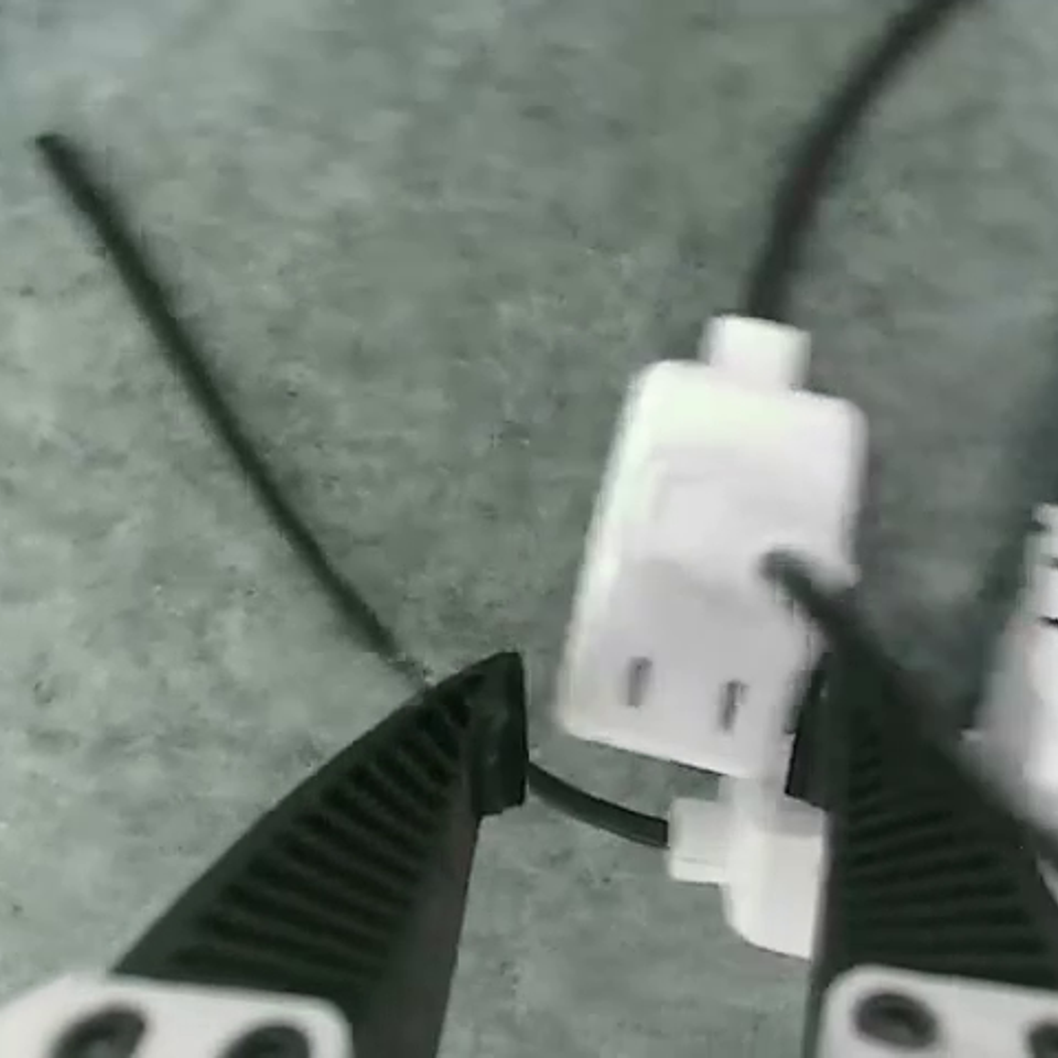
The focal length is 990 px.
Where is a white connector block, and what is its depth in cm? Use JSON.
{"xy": [735, 463], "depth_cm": 11.6}
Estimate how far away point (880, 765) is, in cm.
10.6
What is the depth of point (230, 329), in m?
0.139
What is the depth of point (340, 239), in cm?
13.7
